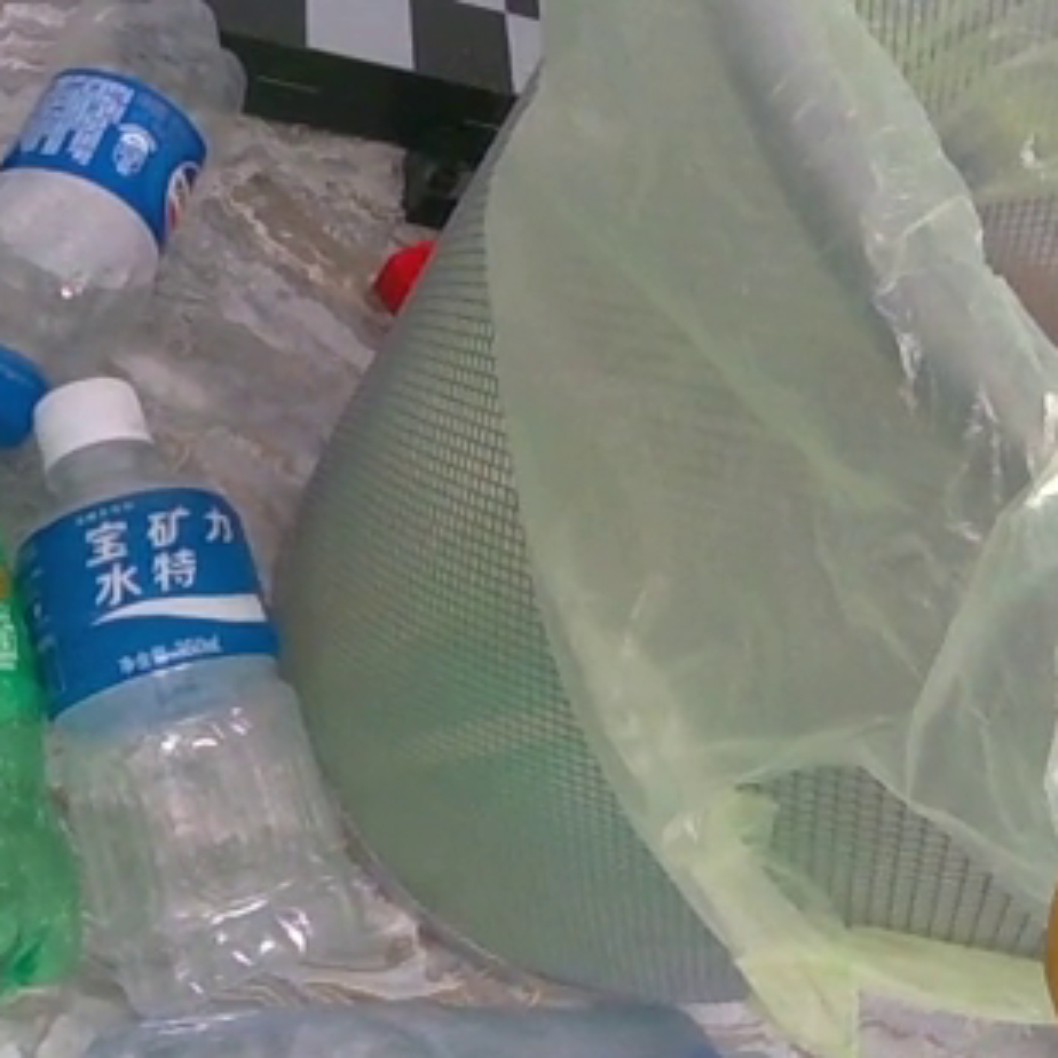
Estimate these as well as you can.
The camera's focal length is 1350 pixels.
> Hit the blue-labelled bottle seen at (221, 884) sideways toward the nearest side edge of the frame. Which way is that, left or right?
left
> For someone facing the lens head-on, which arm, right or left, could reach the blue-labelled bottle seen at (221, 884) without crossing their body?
right
